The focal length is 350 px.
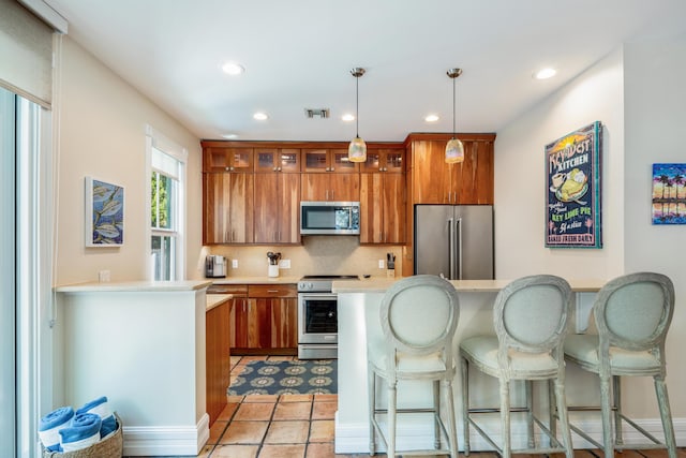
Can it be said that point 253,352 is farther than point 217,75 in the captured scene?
Yes

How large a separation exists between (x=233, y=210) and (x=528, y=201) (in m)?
3.23

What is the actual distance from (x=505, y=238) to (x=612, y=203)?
4.77 feet

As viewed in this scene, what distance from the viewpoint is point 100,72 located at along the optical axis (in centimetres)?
233

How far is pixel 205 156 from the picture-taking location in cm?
421

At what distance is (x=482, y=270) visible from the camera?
386cm

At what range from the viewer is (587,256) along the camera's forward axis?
2406 mm

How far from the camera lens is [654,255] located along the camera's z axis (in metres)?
2.14

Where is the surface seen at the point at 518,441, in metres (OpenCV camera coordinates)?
(1.10, 1.33, 2.16)

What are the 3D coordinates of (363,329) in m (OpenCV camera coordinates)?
(0.13, 0.64, 2.20)

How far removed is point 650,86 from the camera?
7.04 feet

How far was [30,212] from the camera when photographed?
1833 mm

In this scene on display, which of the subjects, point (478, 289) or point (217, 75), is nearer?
point (478, 289)

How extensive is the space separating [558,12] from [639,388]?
7.52 feet

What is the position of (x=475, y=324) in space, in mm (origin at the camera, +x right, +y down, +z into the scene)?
(844, 608, 2205)

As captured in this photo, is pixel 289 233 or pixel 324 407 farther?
pixel 289 233

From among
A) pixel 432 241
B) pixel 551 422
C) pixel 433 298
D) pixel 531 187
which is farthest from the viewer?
pixel 432 241

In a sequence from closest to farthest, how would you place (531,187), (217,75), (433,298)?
(433,298) → (217,75) → (531,187)

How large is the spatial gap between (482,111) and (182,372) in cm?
322

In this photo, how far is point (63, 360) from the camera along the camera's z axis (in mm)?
2031

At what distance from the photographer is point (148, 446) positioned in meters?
2.08

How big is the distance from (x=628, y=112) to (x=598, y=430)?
2005 mm

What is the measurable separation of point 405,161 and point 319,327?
7.31 ft
